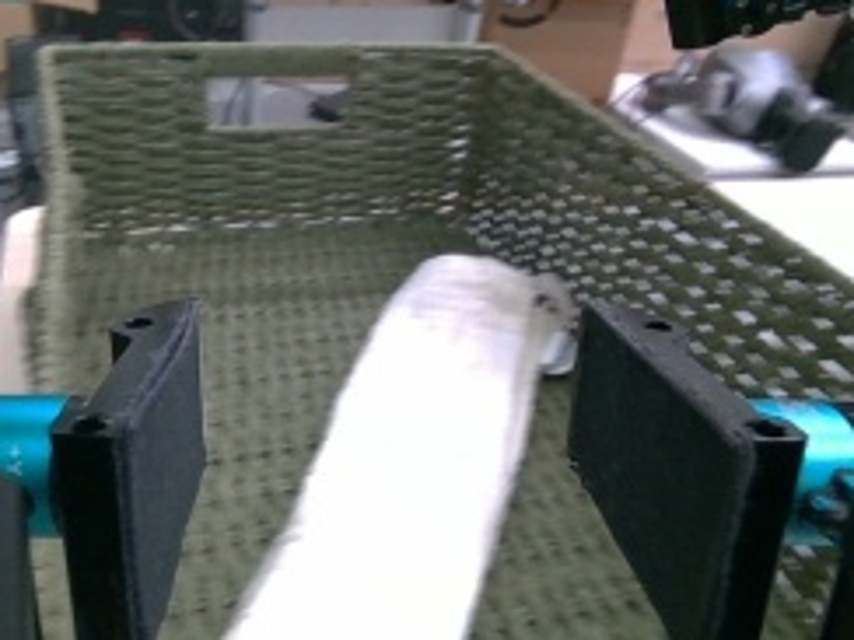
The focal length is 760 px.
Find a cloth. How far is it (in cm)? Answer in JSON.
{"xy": [449, 375], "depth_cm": 33.5}
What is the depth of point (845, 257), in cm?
53.0
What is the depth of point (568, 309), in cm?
39.0
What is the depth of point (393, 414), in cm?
31.3
